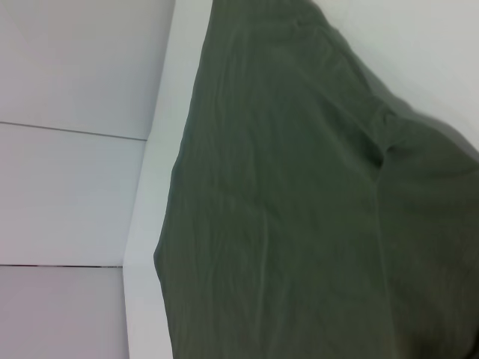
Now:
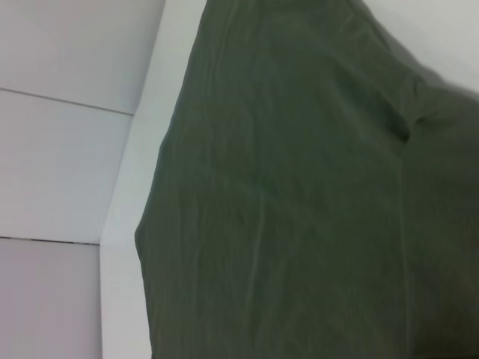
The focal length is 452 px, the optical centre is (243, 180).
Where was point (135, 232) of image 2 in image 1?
[154, 254]
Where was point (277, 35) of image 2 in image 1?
[268, 67]
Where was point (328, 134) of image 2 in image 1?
[316, 160]
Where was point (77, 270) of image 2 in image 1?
[102, 292]
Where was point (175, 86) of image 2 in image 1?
[182, 112]
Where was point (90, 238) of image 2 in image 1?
[113, 260]
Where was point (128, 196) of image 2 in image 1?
[146, 218]
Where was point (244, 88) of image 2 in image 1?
[243, 116]
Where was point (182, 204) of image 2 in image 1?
[194, 226]
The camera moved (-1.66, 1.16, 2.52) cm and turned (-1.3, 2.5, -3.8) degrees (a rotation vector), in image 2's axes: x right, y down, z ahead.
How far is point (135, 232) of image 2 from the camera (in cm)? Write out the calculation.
Match in image 1: (154, 254)
Lens distortion: small
Without the rotation = (154, 254) rotated by (1.3, -2.5, 3.8) degrees = (129, 237)
Shift in x = 129 − 135 = -6 px, too small to triangulate
Depth by eye ≈ 80.5 cm
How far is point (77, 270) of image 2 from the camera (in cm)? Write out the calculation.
Match in image 1: (102, 292)
Lens distortion: small
Without the rotation = (102, 292) rotated by (1.3, -2.5, 3.8) degrees = (74, 272)
Shift in x = 74 − 77 = -3 px, too small to triangulate
Depth by eye ≈ 108.3 cm
